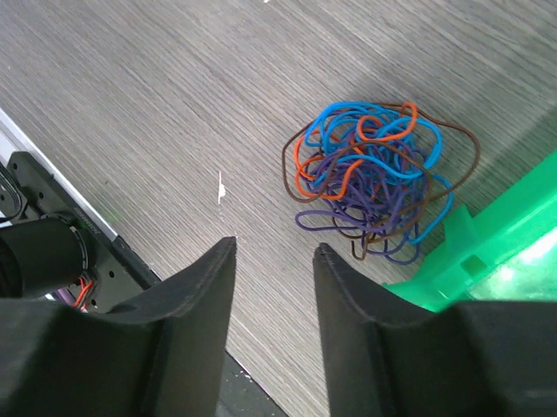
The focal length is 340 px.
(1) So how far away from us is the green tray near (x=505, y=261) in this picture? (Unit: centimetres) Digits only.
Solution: 11.7
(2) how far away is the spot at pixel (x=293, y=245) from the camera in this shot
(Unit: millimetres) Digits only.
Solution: 234
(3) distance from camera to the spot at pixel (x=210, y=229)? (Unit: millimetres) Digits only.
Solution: 256
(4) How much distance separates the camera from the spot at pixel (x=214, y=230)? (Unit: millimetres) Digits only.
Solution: 255
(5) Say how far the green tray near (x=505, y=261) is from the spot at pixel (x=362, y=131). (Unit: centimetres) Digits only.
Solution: 8.7
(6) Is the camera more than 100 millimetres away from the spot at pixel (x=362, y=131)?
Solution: Yep
